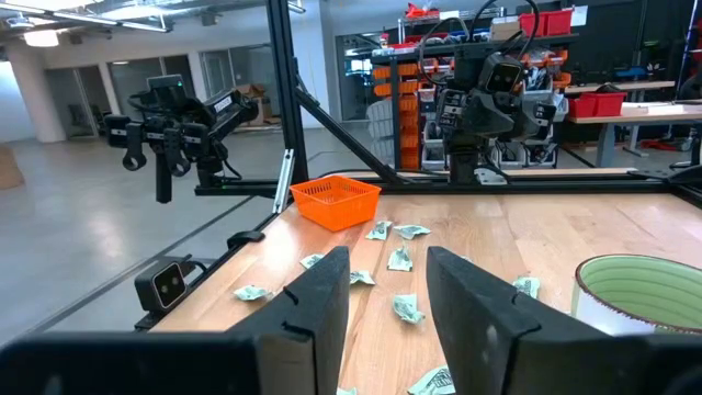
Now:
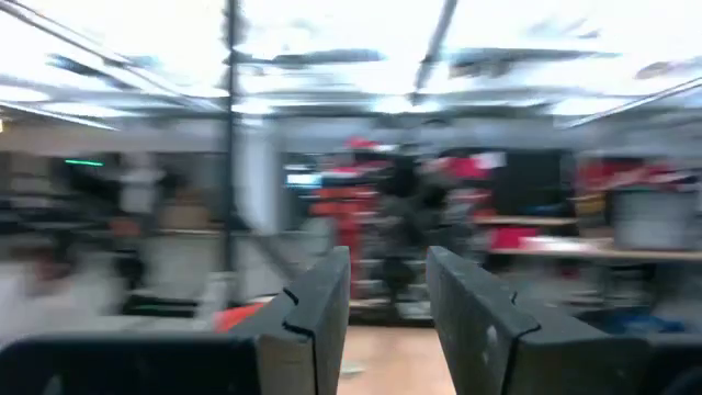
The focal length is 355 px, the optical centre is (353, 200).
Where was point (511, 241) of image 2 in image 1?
[600, 110]
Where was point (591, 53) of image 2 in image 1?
out of view
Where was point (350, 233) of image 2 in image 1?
[413, 113]
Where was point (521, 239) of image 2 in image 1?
[611, 107]
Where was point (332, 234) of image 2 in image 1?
[396, 115]
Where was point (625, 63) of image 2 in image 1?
out of view
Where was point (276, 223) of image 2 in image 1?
[340, 112]
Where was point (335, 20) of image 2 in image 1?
out of view
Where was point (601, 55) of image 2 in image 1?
out of view
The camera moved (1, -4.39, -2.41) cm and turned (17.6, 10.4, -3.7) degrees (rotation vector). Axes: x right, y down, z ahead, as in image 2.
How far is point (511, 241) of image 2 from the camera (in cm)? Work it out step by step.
In image 1: (600, 110)
Lens distortion: small
Without the rotation = (600, 110) rotated by (-17.6, -10.4, 3.7) degrees = (511, 237)
Disparity in y = 237 − 241 = -4 px, too small to triangulate
Estimated depth ≈ 225.0 cm
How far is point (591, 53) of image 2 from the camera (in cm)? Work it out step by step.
In image 1: out of view, so can't triangulate
Estimated depth ≈ 367.8 cm
